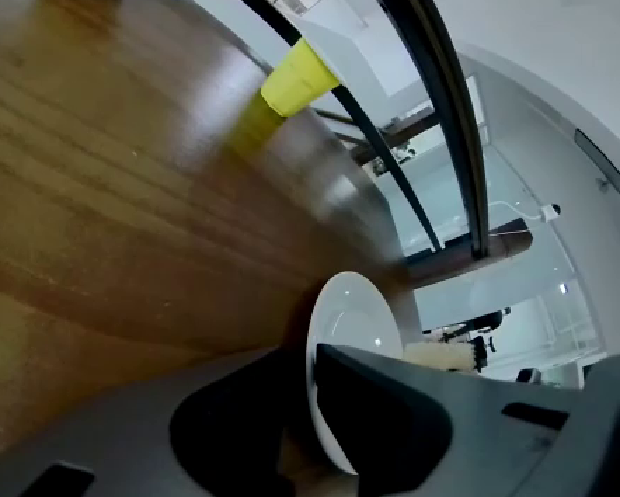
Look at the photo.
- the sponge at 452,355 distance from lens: 6 inches.
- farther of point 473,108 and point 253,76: Point 473,108.
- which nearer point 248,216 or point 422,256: Point 248,216.
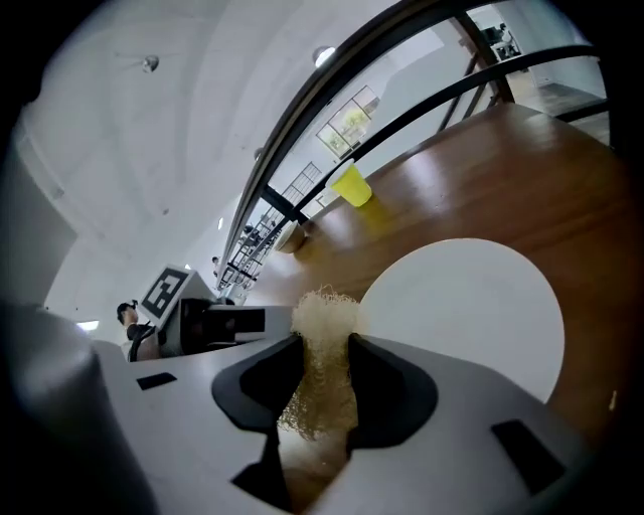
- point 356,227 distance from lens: 10 inches.
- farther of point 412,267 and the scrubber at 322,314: Point 412,267.
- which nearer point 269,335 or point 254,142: Point 269,335.
